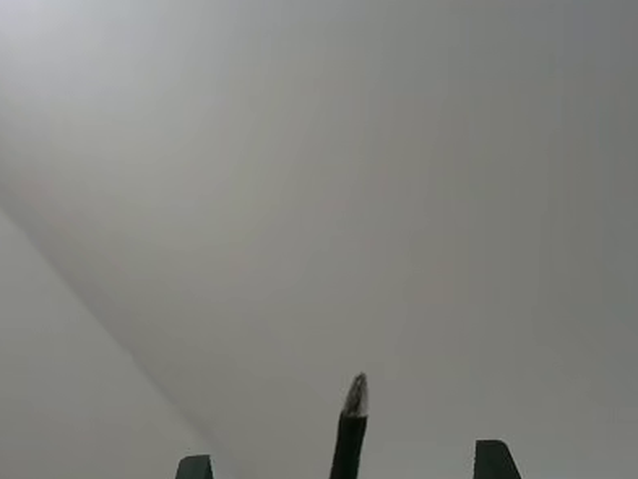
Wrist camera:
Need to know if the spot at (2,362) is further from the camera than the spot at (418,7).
yes
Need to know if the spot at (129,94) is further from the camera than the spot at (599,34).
yes
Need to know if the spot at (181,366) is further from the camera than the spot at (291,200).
yes
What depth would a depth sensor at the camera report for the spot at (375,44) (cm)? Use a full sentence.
In camera coordinates, the spot at (375,44) has a depth of 40.9 centimetres.
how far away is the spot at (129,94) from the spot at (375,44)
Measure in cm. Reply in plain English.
Straight-line distance, the spot at (375,44) to the spot at (129,94): 27.5 centimetres.
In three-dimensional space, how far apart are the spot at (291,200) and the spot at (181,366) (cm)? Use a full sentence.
The estimated distance from the spot at (181,366) to the spot at (291,200) is 39.5 centimetres.
